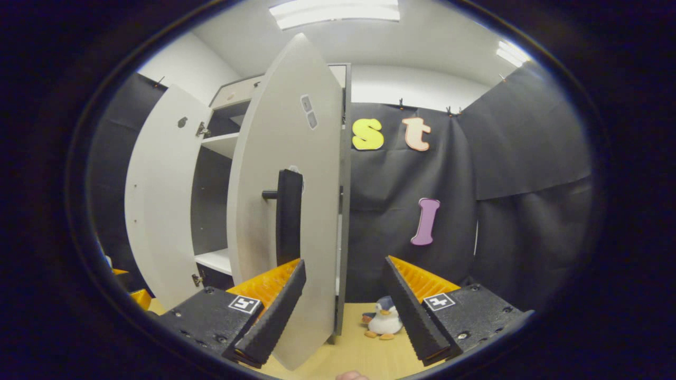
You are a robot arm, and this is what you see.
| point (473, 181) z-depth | 788 millimetres. |
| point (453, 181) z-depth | 835 millimetres. |
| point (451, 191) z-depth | 828 millimetres. |
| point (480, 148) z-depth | 711 millimetres. |
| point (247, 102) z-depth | 421 millimetres. |
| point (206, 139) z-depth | 400 millimetres. |
